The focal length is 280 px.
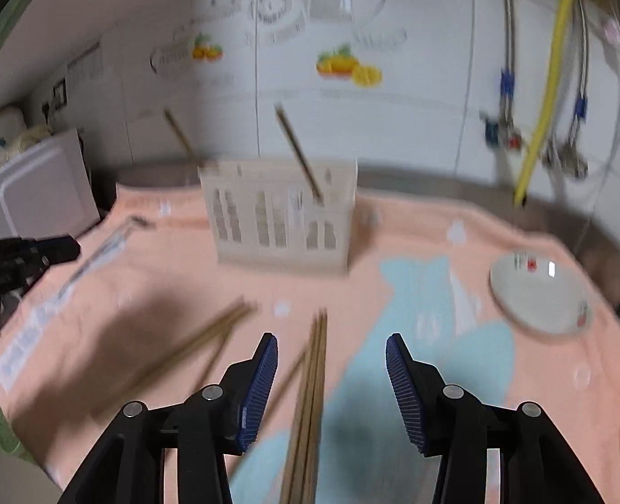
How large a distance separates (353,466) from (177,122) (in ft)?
1.93

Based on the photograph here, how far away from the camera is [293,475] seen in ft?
0.55

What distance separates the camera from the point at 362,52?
330 mm

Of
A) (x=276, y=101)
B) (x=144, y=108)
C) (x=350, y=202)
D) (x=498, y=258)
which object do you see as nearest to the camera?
(x=350, y=202)

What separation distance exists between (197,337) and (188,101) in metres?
0.41

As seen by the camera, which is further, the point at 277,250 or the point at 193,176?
the point at 193,176

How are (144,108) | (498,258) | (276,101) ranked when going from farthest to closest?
(144,108) > (276,101) > (498,258)

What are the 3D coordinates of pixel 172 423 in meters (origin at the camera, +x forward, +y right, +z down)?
(0.065, -0.043, 0.051)

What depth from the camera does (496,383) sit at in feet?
0.72

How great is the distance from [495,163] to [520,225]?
117 mm

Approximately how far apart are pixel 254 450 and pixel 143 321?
21.9 centimetres

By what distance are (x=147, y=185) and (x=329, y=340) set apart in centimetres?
50.2

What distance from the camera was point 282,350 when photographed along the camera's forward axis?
0.28 metres

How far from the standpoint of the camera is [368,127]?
1.302ft

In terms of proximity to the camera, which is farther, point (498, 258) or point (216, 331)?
point (498, 258)

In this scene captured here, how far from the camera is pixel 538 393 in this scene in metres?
0.19

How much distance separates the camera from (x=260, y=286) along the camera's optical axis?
35.9 cm

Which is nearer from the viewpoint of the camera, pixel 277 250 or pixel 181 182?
pixel 277 250

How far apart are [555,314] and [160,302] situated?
1.804ft

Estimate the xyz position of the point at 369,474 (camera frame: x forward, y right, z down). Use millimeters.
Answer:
(165, 45, 177)

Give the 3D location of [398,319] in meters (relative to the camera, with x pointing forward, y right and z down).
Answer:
(0.309, 0.104, 0.079)

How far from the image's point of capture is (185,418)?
61 millimetres

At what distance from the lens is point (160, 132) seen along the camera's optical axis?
47.5cm
